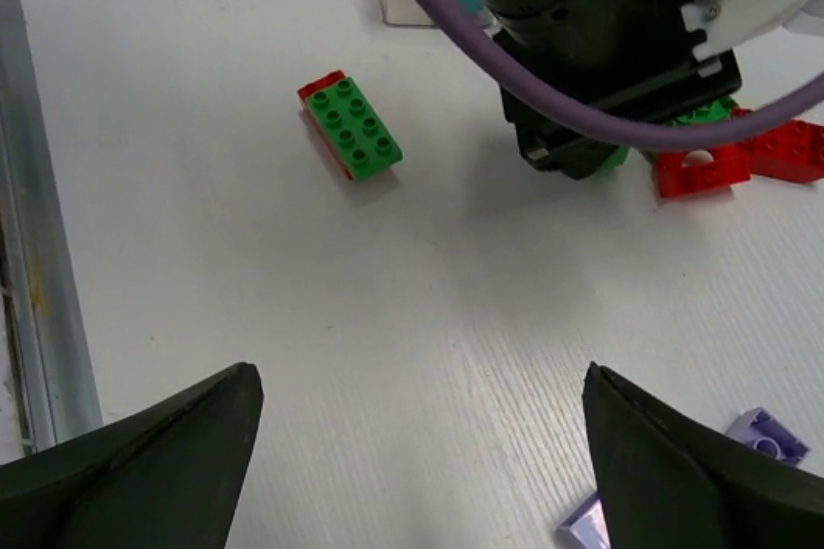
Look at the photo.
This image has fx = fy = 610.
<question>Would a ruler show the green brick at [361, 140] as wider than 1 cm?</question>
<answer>Yes</answer>
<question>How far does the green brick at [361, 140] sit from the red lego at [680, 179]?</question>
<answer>Approx. 19.0 cm</answer>
